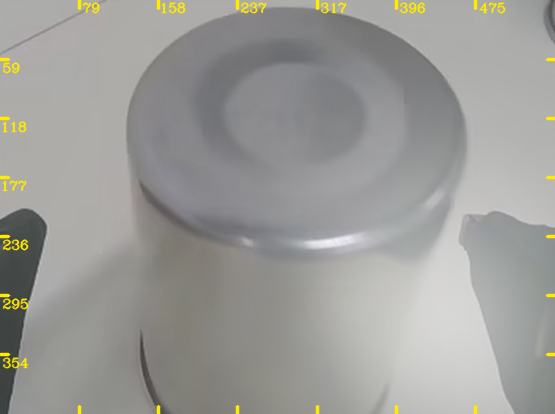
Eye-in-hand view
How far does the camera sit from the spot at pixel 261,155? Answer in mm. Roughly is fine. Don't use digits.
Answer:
Eighty-five millimetres.
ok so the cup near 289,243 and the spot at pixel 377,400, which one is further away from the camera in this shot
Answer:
The spot at pixel 377,400.
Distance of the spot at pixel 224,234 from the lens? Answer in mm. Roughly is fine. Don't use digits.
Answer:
Eighty millimetres.
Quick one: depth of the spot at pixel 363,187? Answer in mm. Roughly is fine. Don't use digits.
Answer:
Eighty-three millimetres.
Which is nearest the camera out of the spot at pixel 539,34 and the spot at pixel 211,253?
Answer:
The spot at pixel 211,253.
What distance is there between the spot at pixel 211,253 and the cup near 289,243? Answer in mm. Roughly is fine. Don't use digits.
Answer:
Eleven millimetres.
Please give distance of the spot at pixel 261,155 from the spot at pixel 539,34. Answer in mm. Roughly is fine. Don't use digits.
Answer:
One hundred seventy-nine millimetres.
